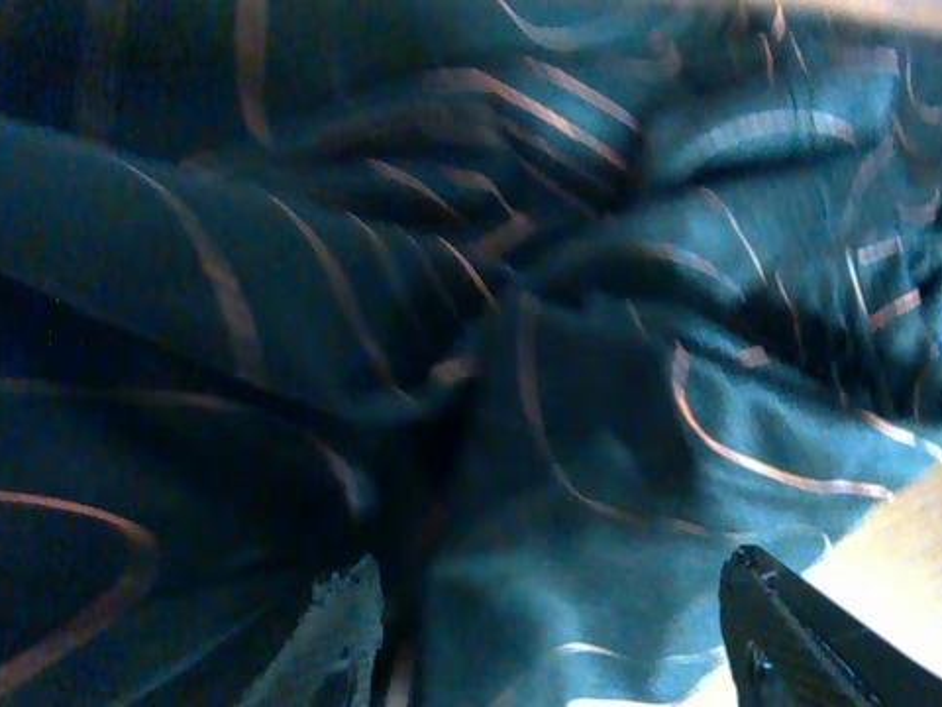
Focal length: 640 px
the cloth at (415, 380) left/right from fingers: left by 0.024 m
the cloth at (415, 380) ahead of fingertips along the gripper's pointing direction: 0.029 m
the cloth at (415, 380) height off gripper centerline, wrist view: up by 0.018 m
